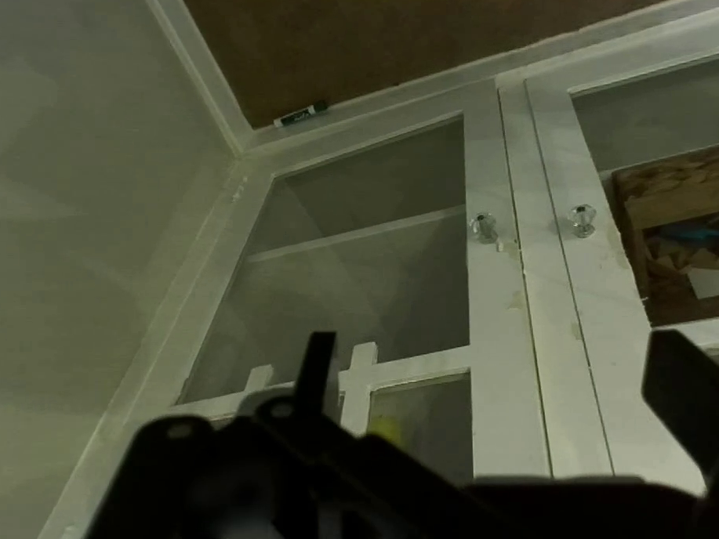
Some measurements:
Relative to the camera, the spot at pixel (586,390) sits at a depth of 48.9 cm.
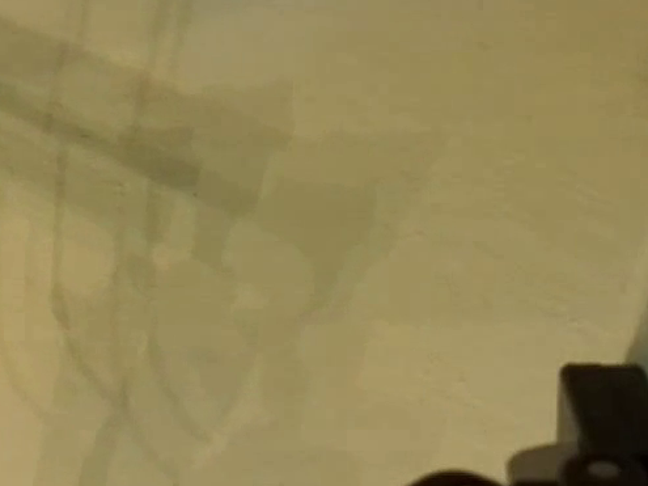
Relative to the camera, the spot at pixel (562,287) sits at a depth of 35.0 cm.
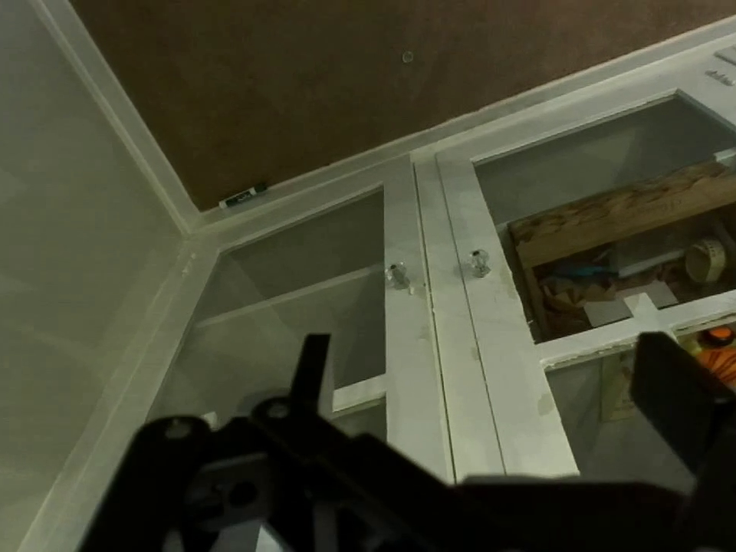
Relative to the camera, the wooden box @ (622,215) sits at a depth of 75.1 cm.
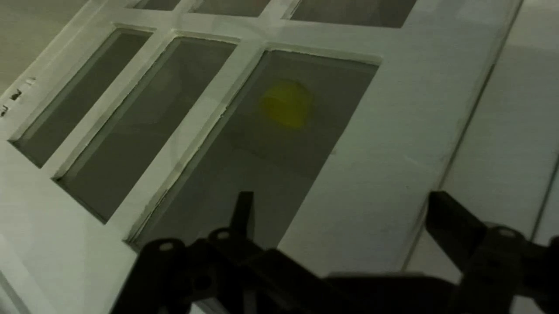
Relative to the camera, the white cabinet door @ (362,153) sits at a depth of 18.2 cm.
